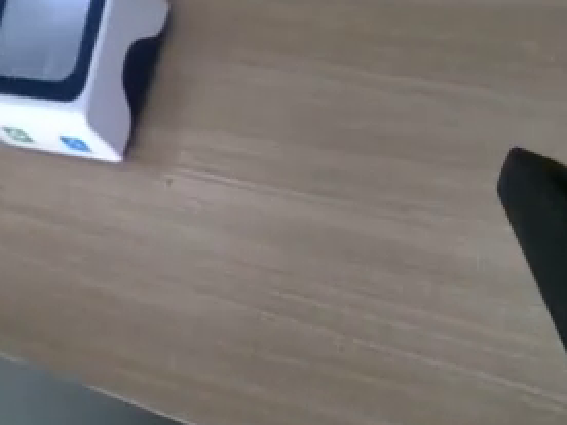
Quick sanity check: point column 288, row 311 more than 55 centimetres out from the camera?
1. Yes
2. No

2. No

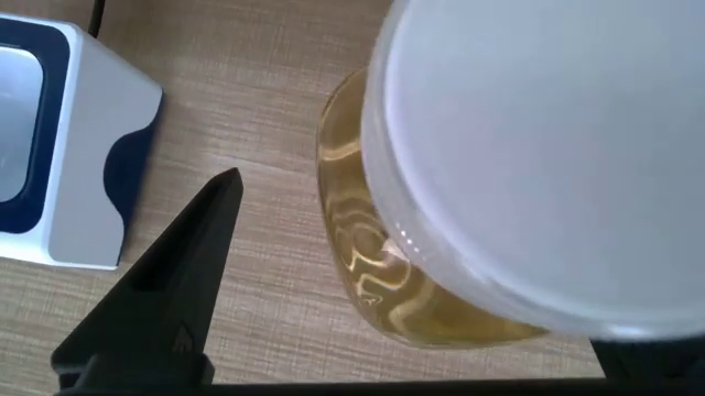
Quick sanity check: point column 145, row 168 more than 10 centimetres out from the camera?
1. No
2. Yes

2. Yes

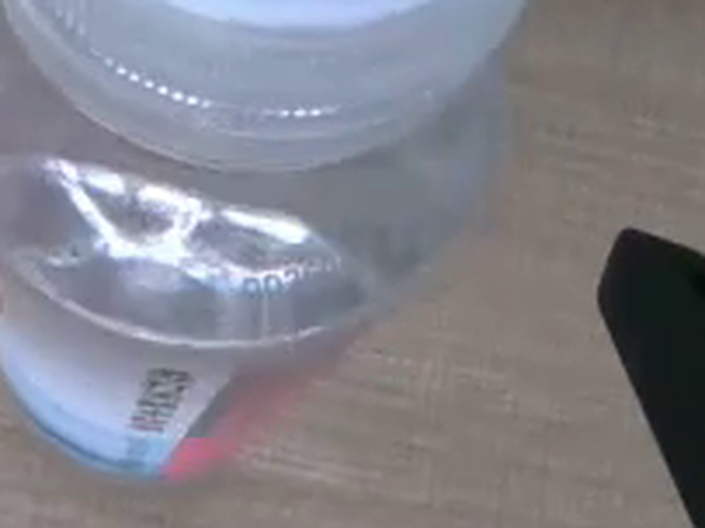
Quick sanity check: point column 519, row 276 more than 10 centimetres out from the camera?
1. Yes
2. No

1. Yes

